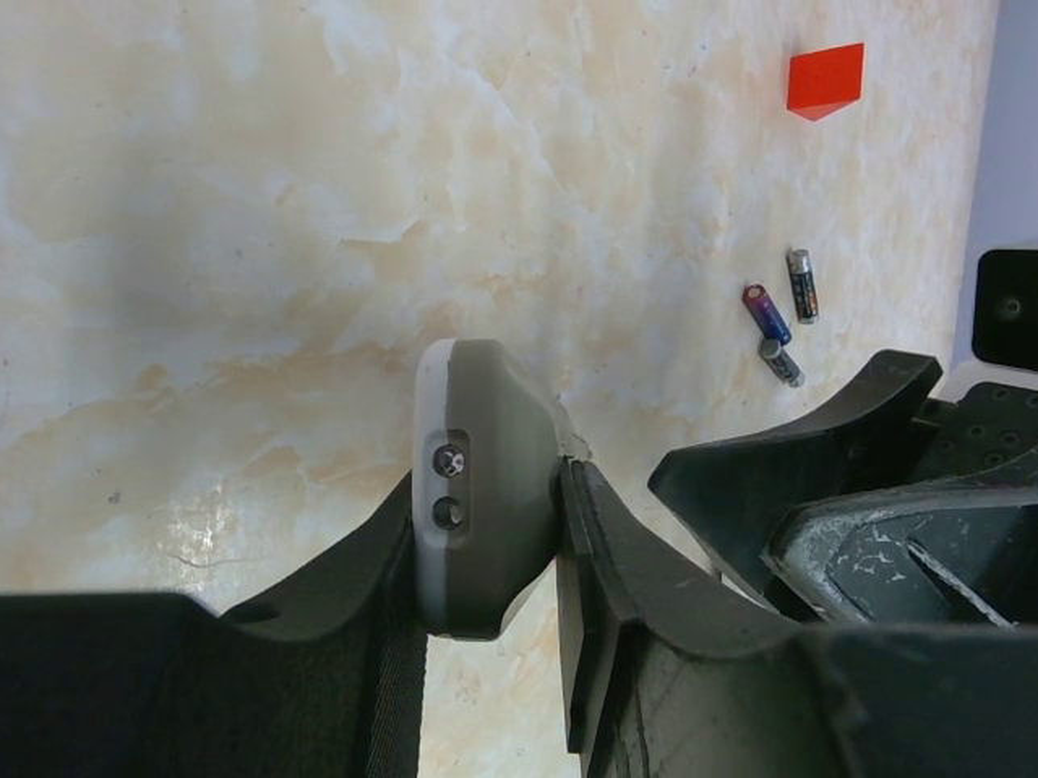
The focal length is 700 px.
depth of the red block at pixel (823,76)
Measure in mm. Roughly 332mm from the viewpoint.
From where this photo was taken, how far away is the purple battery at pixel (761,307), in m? Roughly 0.337m.
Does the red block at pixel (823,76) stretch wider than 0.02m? Yes.
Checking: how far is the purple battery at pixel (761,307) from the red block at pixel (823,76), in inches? Best guess: 4.5in.
